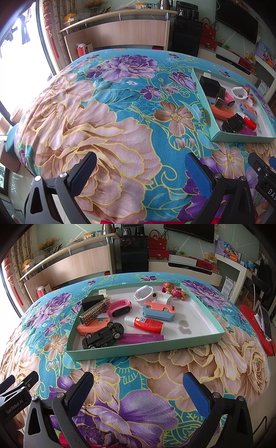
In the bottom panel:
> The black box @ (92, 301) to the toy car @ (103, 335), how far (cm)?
10.5 centimeters
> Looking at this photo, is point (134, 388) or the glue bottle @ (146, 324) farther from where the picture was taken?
The glue bottle @ (146, 324)
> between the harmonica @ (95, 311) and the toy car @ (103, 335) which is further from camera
The harmonica
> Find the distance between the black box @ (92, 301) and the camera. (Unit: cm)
21.1 centimeters
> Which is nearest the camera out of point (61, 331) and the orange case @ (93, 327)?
The orange case @ (93, 327)
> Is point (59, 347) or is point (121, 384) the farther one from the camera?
Point (59, 347)
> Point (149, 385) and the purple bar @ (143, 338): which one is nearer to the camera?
Point (149, 385)
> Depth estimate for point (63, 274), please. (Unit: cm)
104.4 centimeters
